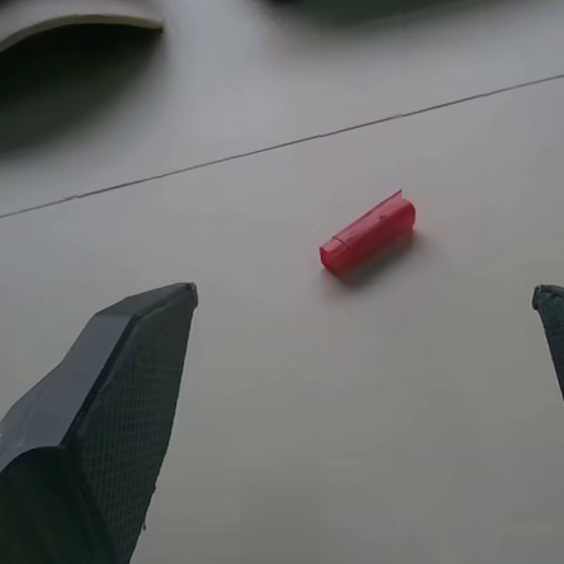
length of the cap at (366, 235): 3.7 cm
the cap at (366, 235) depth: 16.6 cm
